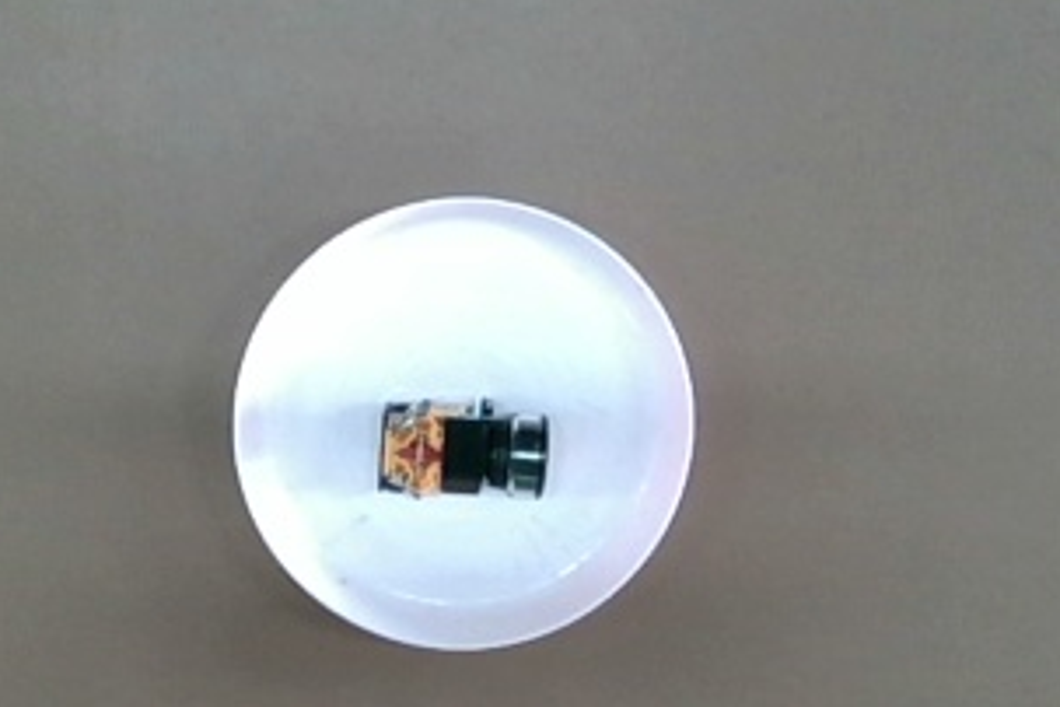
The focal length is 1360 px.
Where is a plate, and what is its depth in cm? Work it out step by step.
Location: (456, 299)
Edges: (236, 423), (690, 423)
Apparent span = 690 - 236 = 454 px
Actual span: about 18.4 cm
Distance = focal length * actual span / apparent span = 1360 * 18.4 / 454 = 55.1 cm
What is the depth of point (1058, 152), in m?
0.542
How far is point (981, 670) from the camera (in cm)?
58.4
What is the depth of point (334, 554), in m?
0.570
